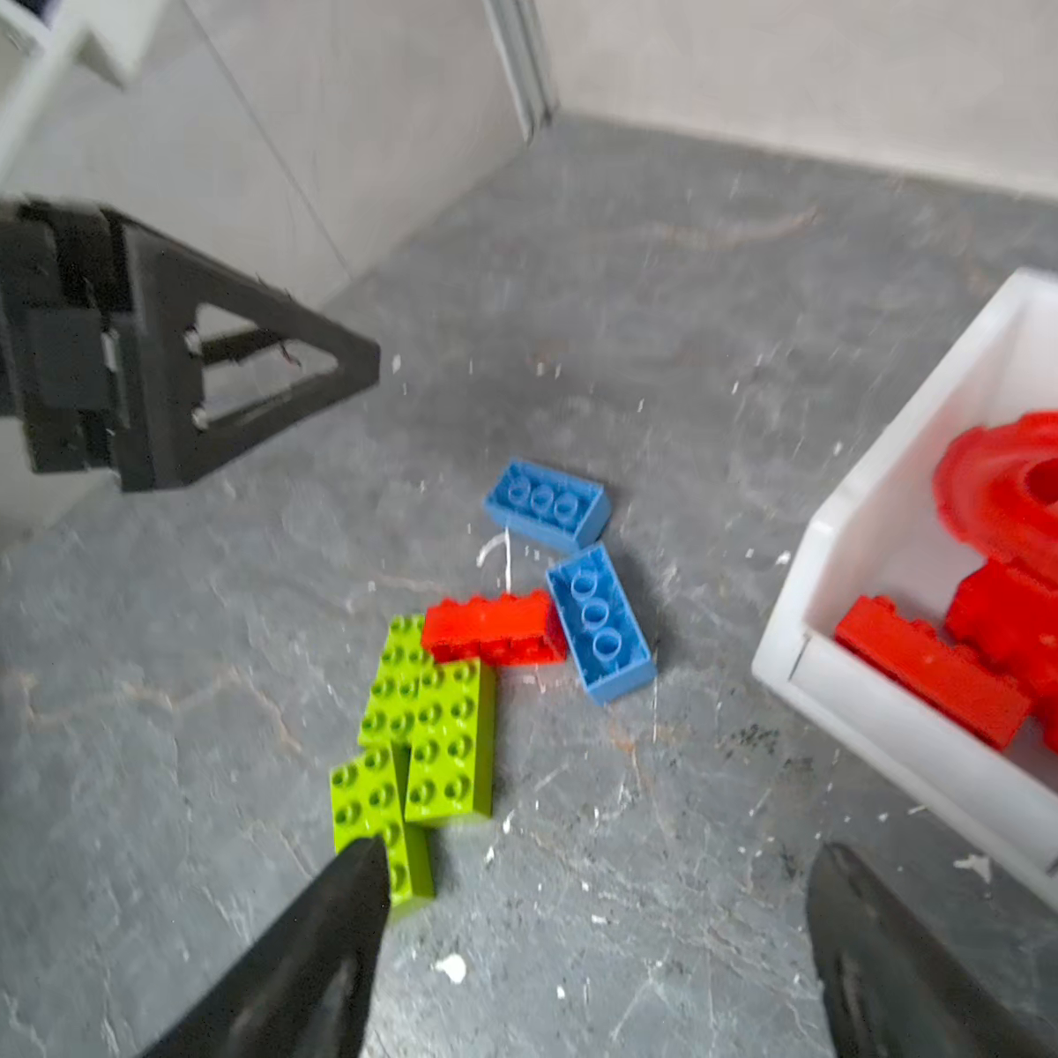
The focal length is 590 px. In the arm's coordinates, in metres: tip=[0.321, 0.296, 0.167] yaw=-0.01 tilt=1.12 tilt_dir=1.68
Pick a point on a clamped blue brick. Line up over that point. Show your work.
Clamped blue brick: pixel (609, 648)
Where the gripper would land: (697, 940)
Gap right in the image ≈ -0.029 m
Gap up in the image ≈ 0.106 m
Image right, in the arm's axes = (cos(yaw), sin(yaw)) = (cos(-0.01), sin(-0.01)) = (1.000, -0.010)
Image up, in the arm's axes = (-sin(yaw), cos(yaw)) = (0.010, 1.000)
Move = gap right * image right + gap up * image up = -0.029 * (1.000, -0.010) + 0.106 * (0.010, 1.000) = (-0.028, 0.106) m
Goal = tip + move = (0.321, 0.296) + (-0.028, 0.106) = (0.293, 0.402) m
Distance to move = sqrt((-0.028)^2 + 0.106^2) = 0.110 m
Lined up before the move (within 0.02 m)? 0.110 >= 0.02, so no
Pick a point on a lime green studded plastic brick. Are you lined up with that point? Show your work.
Lime green studded plastic brick: pixel (450, 780)
Where the gripper would land: (697, 940)
Gap right in the image ≈ -0.097 m
Gap up in the image ≈ 0.054 m
Image right, in the arm's axes = (cos(yaw), sin(yaw)) = (cos(-0.01), sin(-0.01)) = (1.000, -0.010)
Image up, in the arm's axes = (-sin(yaw), cos(yaw)) = (0.010, 1.000)
Move = gap right * image right + gap up * image up = -0.097 * (1.000, -0.010) + 0.054 * (0.010, 1.000) = (-0.096, 0.055) m
Goal = tip + move = (0.321, 0.296) + (-0.096, 0.055) = (0.225, 0.351) m
Distance to move = sqrt((-0.096)^2 + 0.055^2) = 0.111 m
Lined up (within 0.02 m)? 0.111 >= 0.02, so no
